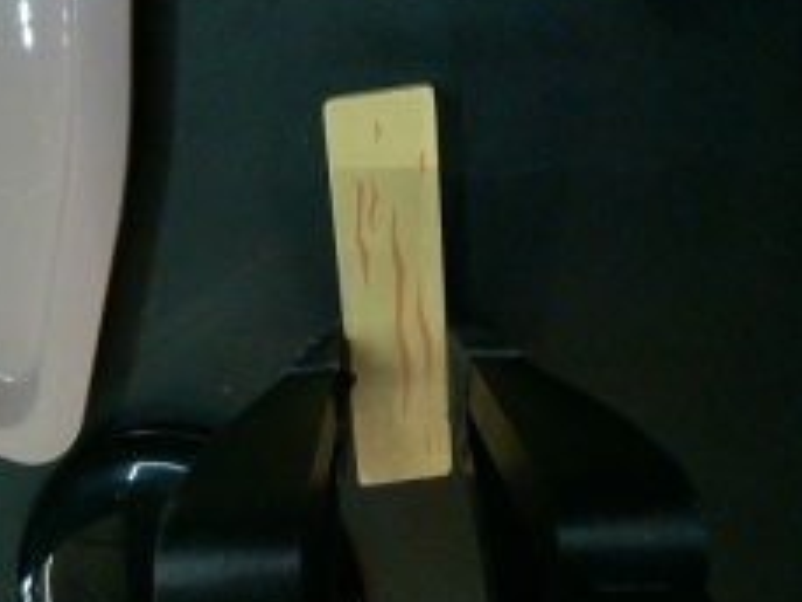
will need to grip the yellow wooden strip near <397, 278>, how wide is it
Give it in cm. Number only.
2.3

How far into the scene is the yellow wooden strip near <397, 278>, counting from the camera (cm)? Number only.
12.4

